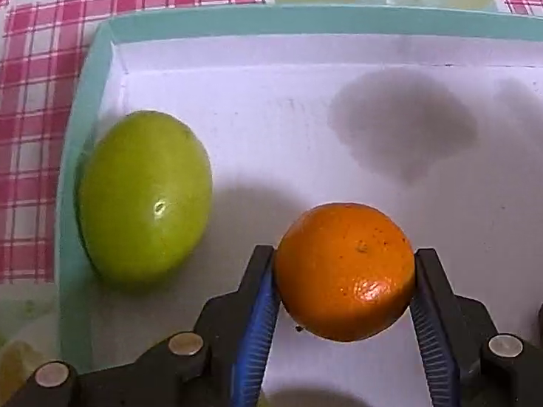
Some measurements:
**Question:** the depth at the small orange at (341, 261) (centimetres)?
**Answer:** 9.9 centimetres

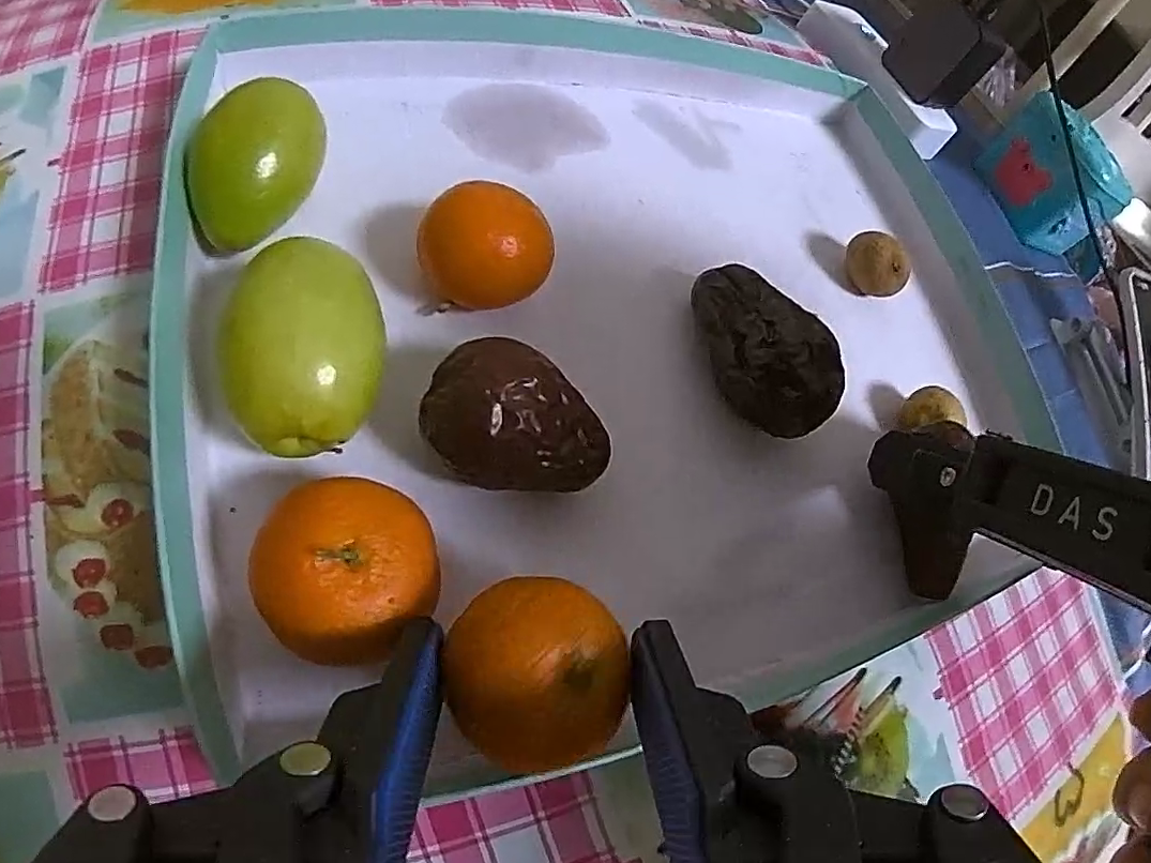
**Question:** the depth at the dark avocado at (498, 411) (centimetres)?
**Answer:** 13.7 centimetres

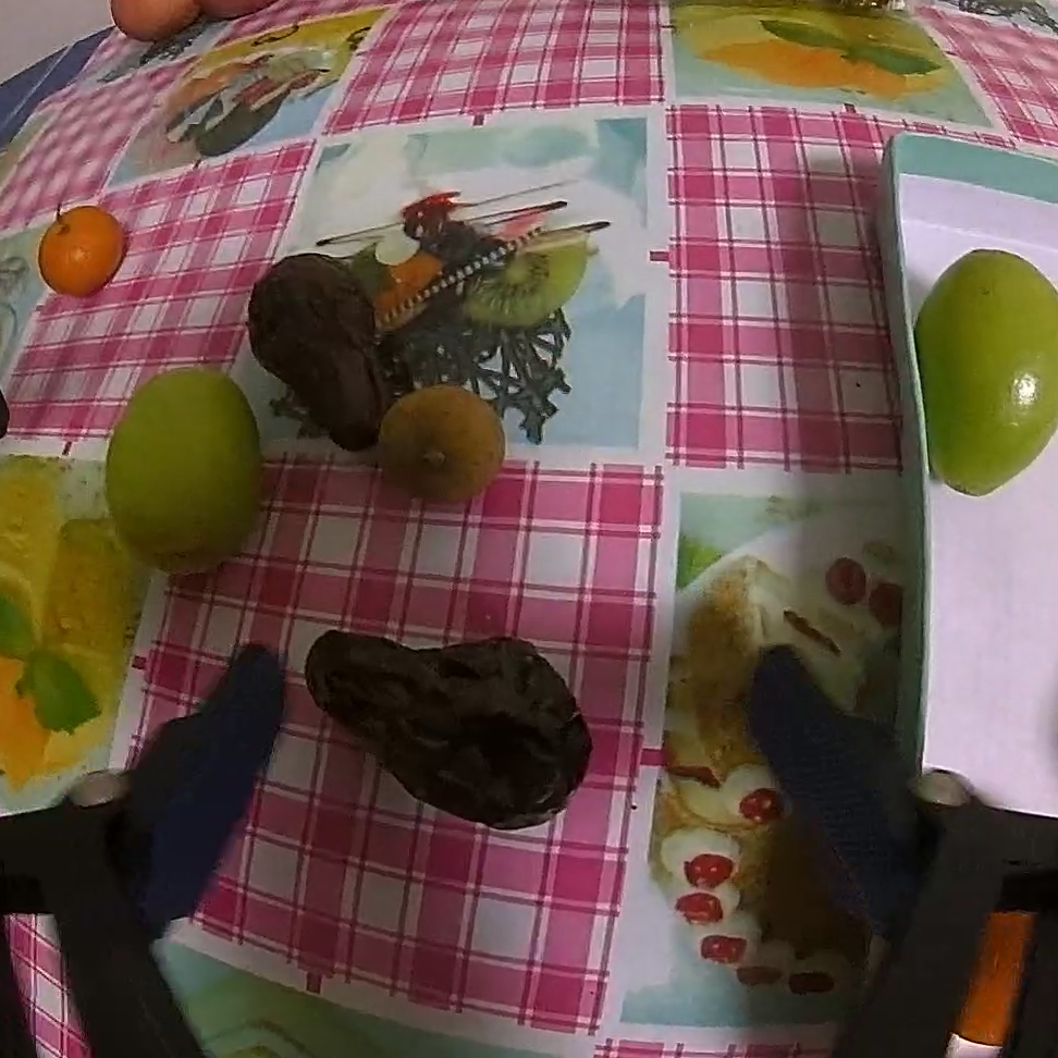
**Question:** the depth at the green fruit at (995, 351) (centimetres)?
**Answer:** 10.1 centimetres

